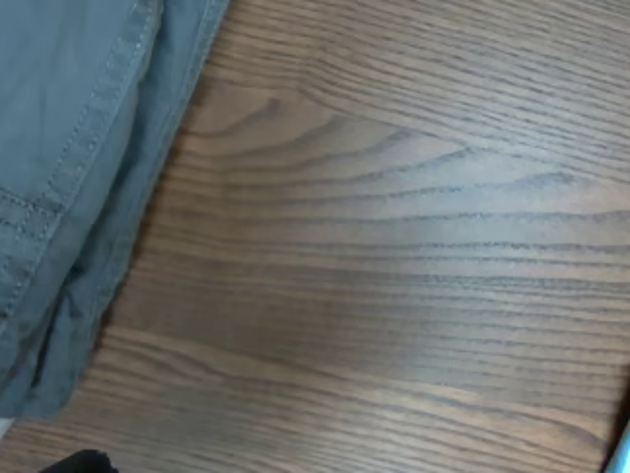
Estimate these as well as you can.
How far from the camera would you say the point at (333, 180) is in centimeters? Use a full sentence. -> The range from the camera to the point at (333, 180) is 30.7 cm.
So how far away from us is the point at (92, 43) in this picture in centimeters? Use a full sentence. -> The distance between the camera and the point at (92, 43) comes out to 21.4 cm.
Where along the depth axis is the point at (343, 2), counting from the camera in centimeters? Use a full sentence. -> The photo places the point at (343, 2) at a depth of 30.2 cm.
